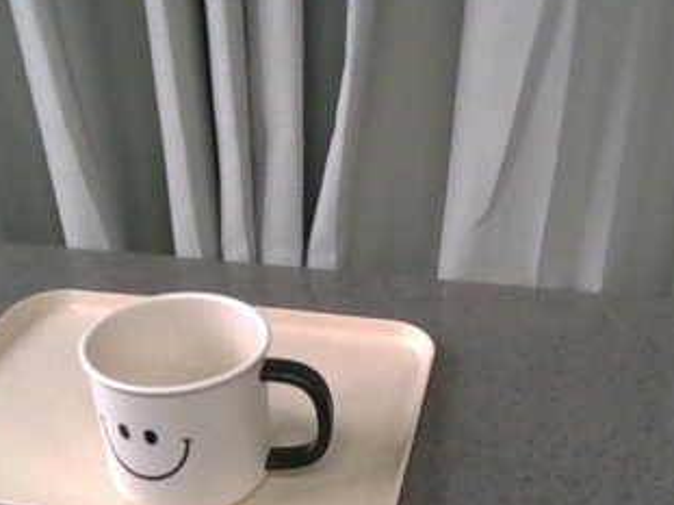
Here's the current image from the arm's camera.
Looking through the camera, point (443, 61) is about 62.4 centimetres away.
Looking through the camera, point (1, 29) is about 70.7 centimetres away.
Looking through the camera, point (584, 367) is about 56.5 centimetres away.
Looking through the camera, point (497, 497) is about 44.8 centimetres away.
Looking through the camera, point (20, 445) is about 50.0 centimetres away.
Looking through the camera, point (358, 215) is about 68.6 centimetres away.
